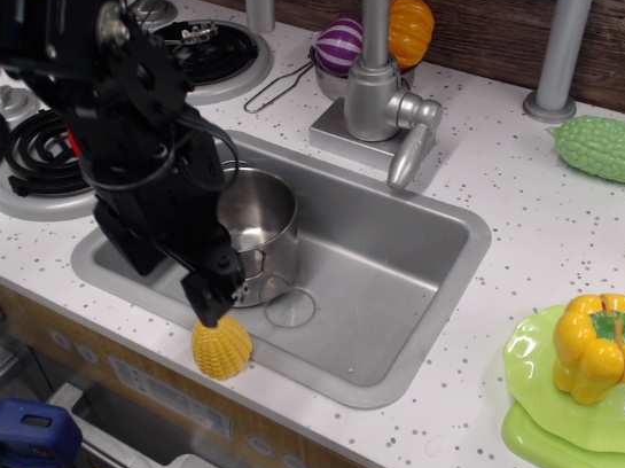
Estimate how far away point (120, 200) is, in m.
0.312
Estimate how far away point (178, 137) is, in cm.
29.9
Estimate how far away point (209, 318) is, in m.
0.351
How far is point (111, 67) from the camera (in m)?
0.238
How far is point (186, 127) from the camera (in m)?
0.302
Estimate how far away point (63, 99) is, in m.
0.264
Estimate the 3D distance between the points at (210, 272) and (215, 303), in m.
0.023
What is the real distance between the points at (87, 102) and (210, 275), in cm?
9.9
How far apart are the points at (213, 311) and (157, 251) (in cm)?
6.7
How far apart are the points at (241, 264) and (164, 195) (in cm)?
5.4
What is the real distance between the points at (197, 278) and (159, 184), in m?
0.050
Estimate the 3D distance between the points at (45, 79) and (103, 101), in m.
0.025
